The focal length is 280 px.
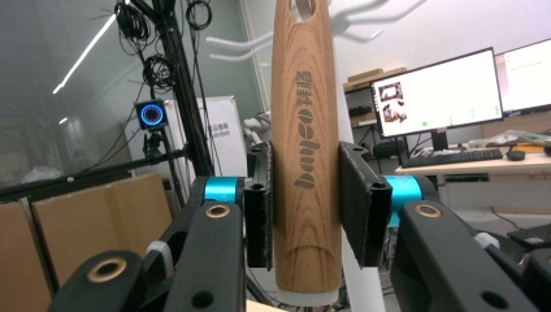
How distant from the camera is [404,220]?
6.8cm

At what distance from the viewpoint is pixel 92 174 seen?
1182 millimetres

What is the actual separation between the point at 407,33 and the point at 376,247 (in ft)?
8.626

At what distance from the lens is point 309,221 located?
3.66 inches

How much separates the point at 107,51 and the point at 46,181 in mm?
1754

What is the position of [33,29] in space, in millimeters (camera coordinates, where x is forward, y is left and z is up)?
(2127, 1832, 957)

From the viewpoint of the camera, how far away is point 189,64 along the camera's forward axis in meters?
1.576

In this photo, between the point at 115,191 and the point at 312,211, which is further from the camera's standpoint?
the point at 115,191

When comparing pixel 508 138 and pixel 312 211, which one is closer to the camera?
pixel 312 211

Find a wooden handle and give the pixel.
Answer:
[306,148]

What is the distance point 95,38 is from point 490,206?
3.098 m

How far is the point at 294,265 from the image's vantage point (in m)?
0.092

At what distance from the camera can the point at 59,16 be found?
2.236 m

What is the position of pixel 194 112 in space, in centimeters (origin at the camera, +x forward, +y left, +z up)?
(149.2, 42.7, 22.8)

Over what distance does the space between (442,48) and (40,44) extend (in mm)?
3068

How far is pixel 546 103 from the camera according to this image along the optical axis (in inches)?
49.38

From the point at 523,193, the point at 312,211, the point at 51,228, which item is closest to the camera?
the point at 312,211

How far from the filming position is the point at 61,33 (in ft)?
7.331
